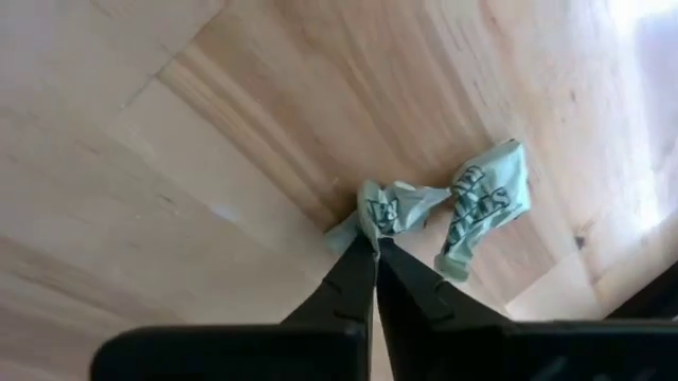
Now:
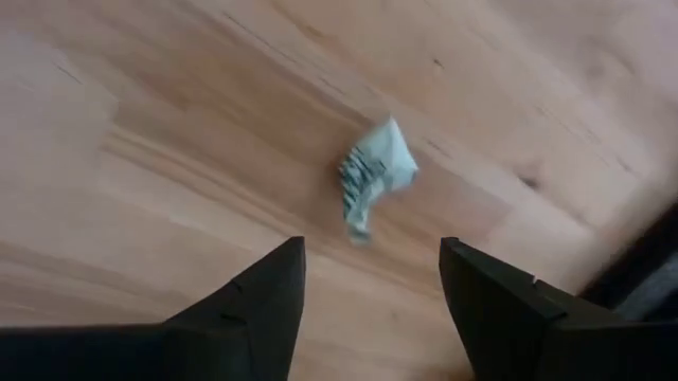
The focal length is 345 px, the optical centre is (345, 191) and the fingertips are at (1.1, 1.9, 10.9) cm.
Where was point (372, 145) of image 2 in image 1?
[497, 169]
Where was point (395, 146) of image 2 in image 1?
[520, 179]
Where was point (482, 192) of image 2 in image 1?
[543, 243]
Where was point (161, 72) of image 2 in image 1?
out of view
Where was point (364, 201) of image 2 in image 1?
[474, 235]
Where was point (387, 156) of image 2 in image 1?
[513, 187]
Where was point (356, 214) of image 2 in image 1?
[461, 249]
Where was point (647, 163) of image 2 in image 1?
[658, 242]
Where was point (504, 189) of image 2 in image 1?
[560, 244]
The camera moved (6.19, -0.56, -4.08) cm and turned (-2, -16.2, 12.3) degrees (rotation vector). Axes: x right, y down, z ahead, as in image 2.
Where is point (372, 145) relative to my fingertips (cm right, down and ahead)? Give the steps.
Same point in image 1: (497, 169)
Lens distortion: small
With the camera's turn undone = (497, 169) rotated by (2, 16.2, -12.3) degrees = (623, 101)
Disparity in x = 623 - 372 = 251 px
Pixels from centre = 623 - 345 = 278 px
Depth = (focal length * move right - pixels from centre * move ahead) / disparity = (345 * 6.19 - 278 * (-4.08)) / 251 = (2135.55 - (-1134.24)) / 251 = 3269.79 / 251 = 13.0 cm
Right of the camera = (x - centre x) * depth / focal length = (372 - 345) * 13.0 / 345 = 1.0 cm
Down from the camera = (y - centre y) * depth / focal length = (145 - 191) * 13.0 / 345 = -1.7 cm
Offset = (right, down, depth) - fingertips = (1.0, -1.7, 13.0) - (1.1, 1.9, 10.9) = (-0.1, -3.6, 2.1) cm
Between the fingers? no
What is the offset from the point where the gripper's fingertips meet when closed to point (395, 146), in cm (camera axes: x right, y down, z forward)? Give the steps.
Same point in image 1: (520, 179)
Lens distortion: small
With the camera's turn undone = (520, 179) rotated by (2, 16.2, -12.3) degrees = (658, 106)
Disparity in x = 658 - 395 = 263 px
Pixels from centre = 658 - 345 = 313 px
Depth = (focal length * move right - pixels from centre * move ahead) / disparity = (345 * 6.19 - 313 * (-4.08)) / 263 = (2135.55 - (-1277.04)) / 263 = 3412.59 / 263 = 13.0 cm
Right of the camera = (x - centre x) * depth / focal length = (395 - 345) * 13.0 / 345 = 1.9 cm
Down from the camera = (y - centre y) * depth / focal length = (146 - 191) * 13.0 / 345 = -1.7 cm
Offset = (right, down, depth) - fingertips = (1.9, -1.7, 13.0) - (1.1, 1.9, 10.9) = (0.8, -3.6, 2.1) cm
Between the fingers? no
